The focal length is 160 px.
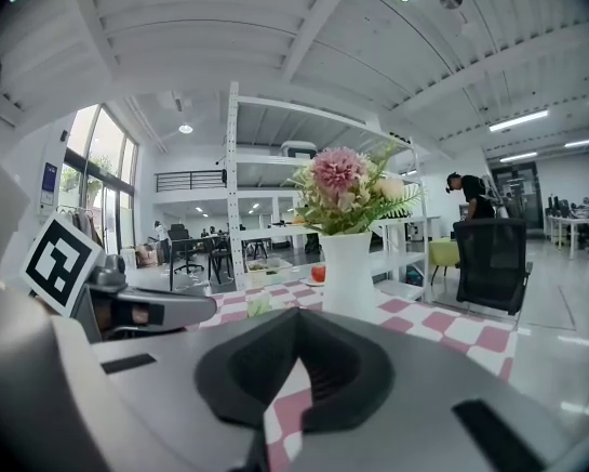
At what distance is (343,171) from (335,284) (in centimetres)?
15.4

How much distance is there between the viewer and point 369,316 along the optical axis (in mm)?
204

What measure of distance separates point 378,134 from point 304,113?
80.0 cm

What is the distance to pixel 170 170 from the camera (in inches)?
198.84

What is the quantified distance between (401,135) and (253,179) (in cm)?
276.2

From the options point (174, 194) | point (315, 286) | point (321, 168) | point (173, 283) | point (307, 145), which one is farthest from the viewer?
point (174, 194)

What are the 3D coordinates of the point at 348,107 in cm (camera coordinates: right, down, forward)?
(72.3, -175.3, 180.2)

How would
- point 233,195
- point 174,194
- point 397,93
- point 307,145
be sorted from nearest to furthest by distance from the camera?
point 233,195
point 307,145
point 397,93
point 174,194

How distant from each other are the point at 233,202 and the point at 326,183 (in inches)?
29.07

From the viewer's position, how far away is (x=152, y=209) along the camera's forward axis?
4.97m

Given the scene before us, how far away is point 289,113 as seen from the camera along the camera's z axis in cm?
99.6

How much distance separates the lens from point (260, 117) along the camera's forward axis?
1012mm

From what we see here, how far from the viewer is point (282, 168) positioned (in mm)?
1049

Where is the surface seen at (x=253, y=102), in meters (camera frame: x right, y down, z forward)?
(-0.266, -0.830, 0.831)

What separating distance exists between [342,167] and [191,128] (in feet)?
21.91

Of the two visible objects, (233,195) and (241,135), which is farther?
(241,135)

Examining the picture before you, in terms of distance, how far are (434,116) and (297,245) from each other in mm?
5221

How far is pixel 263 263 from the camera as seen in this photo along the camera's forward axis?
3.771 feet

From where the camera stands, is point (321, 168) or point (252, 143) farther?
point (252, 143)

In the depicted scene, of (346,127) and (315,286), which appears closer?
(315,286)

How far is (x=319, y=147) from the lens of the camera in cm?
158.3

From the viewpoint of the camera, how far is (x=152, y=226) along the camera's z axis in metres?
4.81

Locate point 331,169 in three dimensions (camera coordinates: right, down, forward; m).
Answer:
(0.041, -0.074, 0.170)
